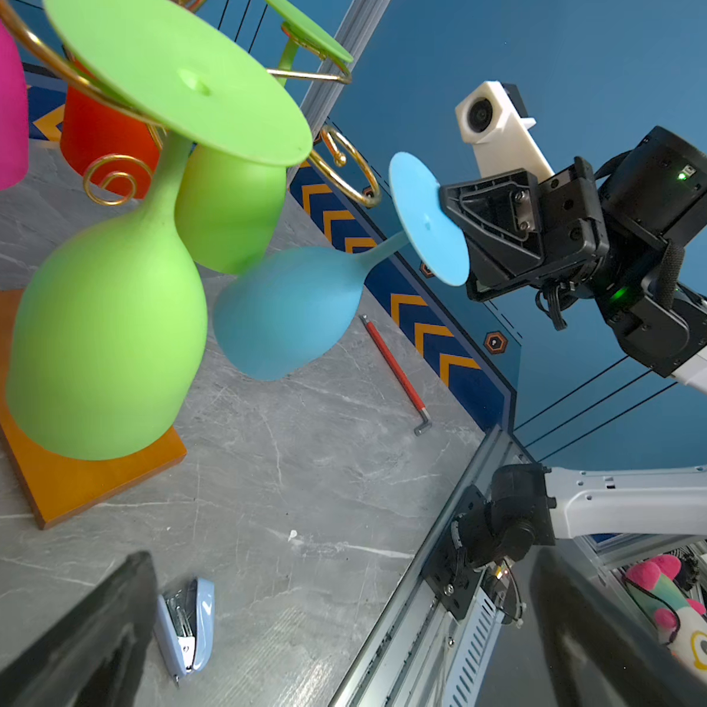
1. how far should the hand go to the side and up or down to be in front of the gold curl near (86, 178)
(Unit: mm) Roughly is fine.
145 left, then 67 up
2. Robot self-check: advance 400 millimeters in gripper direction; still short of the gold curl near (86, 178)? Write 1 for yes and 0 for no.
0
